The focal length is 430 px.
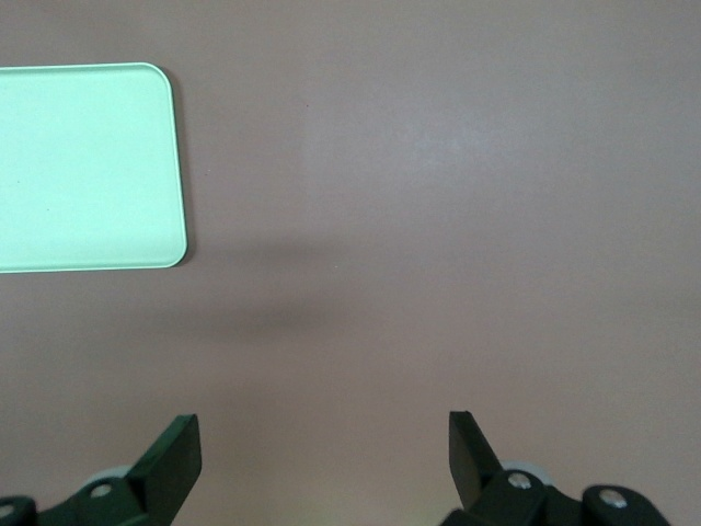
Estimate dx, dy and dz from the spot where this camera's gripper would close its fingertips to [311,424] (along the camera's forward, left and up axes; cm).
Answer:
(46.4, 5.1, -17.8)

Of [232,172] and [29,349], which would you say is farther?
[29,349]

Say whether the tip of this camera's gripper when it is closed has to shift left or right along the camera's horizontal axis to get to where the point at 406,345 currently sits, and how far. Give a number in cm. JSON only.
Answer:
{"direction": "right", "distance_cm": 8.7}

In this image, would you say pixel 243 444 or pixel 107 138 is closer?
pixel 107 138

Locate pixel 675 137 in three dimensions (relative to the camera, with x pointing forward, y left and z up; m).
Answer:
(0.545, -0.418, 0.165)

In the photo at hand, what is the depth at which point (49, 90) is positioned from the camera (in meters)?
0.548

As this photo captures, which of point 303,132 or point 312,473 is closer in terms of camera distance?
point 303,132

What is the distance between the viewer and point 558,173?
55.7cm

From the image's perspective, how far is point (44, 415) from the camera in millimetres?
634

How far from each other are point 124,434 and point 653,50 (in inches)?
35.51

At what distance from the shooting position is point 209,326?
0.604 metres

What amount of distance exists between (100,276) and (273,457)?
1.199 ft

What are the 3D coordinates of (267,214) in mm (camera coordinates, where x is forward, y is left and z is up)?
(575, 116, 68)

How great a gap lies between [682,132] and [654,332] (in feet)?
0.893

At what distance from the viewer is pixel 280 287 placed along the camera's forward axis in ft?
1.943

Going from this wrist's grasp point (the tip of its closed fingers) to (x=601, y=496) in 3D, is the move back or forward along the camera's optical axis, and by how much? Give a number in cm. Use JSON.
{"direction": "back", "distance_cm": 6.8}

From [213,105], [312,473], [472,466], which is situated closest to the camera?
[472,466]

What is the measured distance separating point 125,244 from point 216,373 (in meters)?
0.221

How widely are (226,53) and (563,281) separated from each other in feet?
1.777

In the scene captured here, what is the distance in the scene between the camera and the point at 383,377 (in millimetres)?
613

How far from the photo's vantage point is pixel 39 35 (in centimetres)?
53.9

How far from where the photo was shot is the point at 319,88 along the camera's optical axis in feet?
1.786

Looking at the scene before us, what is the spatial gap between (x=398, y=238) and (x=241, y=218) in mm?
214

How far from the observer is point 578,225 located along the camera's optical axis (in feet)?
1.865

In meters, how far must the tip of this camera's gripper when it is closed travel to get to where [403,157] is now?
0.449

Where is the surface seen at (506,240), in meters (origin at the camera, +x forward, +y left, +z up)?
(0.574, -0.208, 0.033)

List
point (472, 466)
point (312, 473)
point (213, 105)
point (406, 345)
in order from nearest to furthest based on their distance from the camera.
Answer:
1. point (472, 466)
2. point (213, 105)
3. point (406, 345)
4. point (312, 473)
